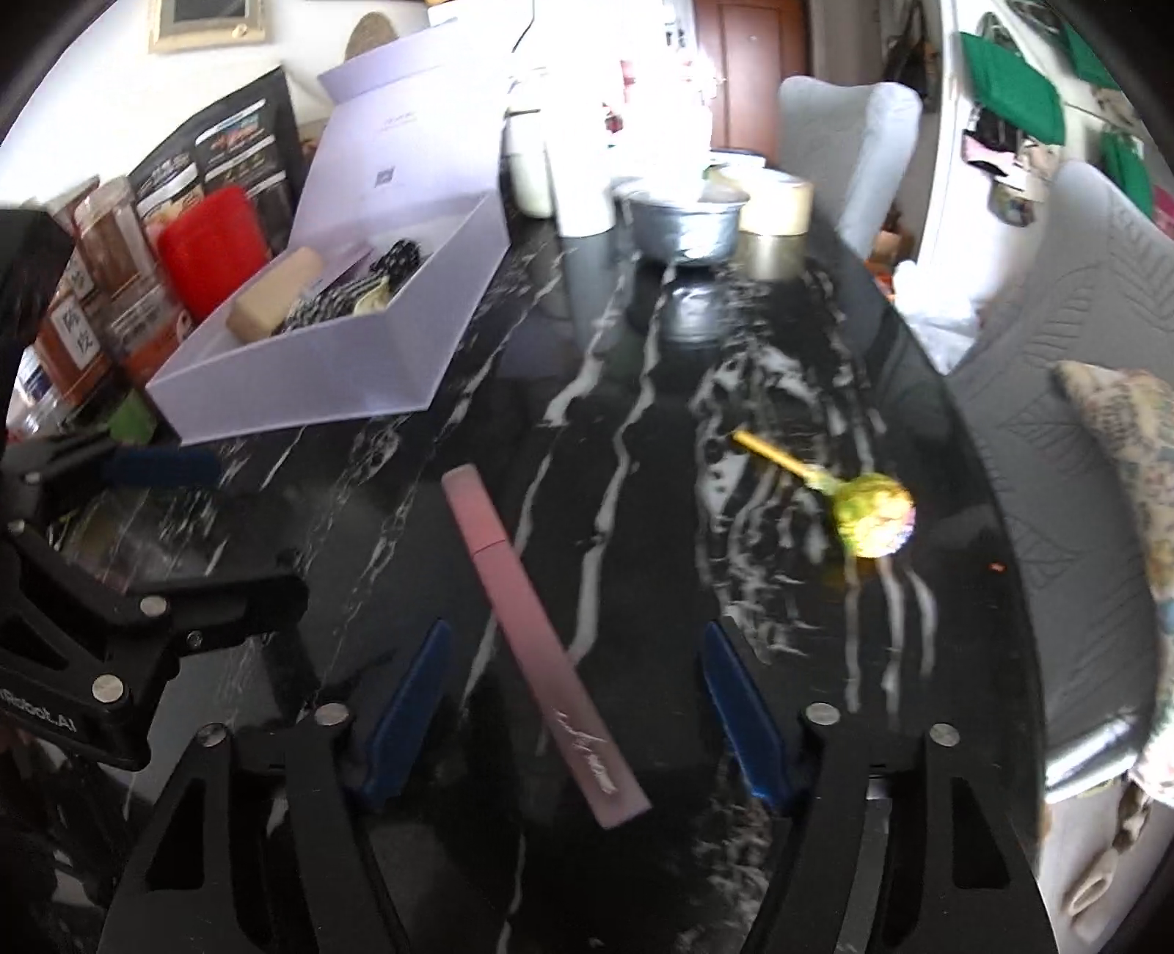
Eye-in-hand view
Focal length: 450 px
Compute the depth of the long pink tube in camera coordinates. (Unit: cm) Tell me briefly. 13.1 centimetres, roughly.
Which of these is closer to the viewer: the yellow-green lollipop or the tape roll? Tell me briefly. I'd say the yellow-green lollipop.
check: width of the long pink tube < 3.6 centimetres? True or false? true
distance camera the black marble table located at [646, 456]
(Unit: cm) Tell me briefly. I'd say 17.7 centimetres.
